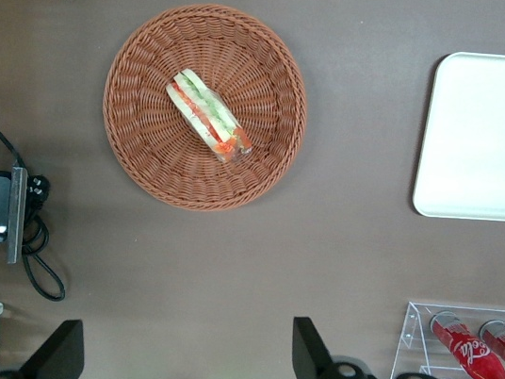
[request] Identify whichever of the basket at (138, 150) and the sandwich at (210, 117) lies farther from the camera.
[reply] Of the basket at (138, 150) and the sandwich at (210, 117), the one sitting further away is the basket.
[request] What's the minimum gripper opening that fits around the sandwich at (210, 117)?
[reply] To grasp the sandwich at (210, 117), the gripper must open about 5.0 centimeters.
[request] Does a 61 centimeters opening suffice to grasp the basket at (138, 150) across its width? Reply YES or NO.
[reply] YES
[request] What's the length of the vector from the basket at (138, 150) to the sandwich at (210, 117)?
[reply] The actual distance between the basket at (138, 150) and the sandwich at (210, 117) is close to 15.3 centimeters.
